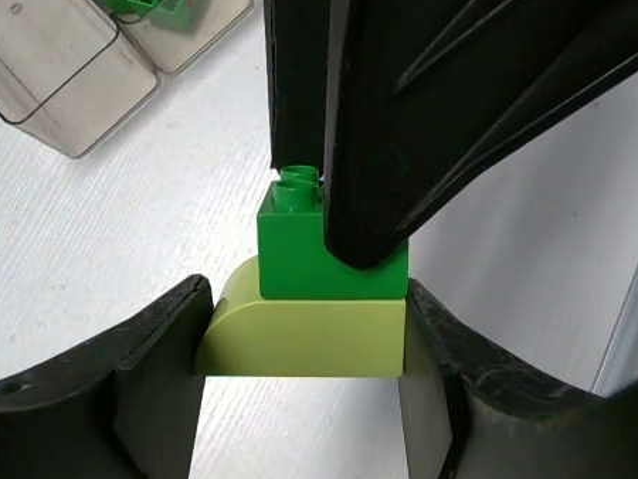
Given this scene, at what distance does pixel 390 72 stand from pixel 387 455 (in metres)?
0.251

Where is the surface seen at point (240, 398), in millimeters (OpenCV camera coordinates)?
(-43, 87, 307)

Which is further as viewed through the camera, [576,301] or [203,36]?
[203,36]

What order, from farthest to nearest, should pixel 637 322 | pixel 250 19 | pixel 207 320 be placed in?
1. pixel 250 19
2. pixel 637 322
3. pixel 207 320

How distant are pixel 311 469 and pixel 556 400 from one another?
0.253 m

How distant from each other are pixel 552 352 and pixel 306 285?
0.741ft

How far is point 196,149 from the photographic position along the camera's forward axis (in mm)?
335

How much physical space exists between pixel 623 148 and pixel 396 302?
25.8 cm

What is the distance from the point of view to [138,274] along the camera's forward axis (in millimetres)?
325

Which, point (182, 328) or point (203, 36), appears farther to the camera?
point (203, 36)

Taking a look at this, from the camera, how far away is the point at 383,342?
0.122m

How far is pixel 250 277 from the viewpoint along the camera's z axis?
13.6 cm

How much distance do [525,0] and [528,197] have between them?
24.4cm

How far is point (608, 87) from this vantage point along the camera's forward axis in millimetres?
92

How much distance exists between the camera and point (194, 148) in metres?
0.336

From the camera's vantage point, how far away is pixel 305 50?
12.4 centimetres

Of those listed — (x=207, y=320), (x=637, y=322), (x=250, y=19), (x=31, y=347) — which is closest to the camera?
(x=207, y=320)

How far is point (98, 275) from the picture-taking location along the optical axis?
326 millimetres

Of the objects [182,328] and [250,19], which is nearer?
[182,328]

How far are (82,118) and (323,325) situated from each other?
252 mm

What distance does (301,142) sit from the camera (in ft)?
0.445

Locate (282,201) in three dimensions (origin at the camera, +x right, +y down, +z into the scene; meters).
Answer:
(-0.007, -0.008, 0.115)

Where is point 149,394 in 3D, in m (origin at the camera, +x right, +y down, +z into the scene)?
(-0.030, 0.028, 0.100)
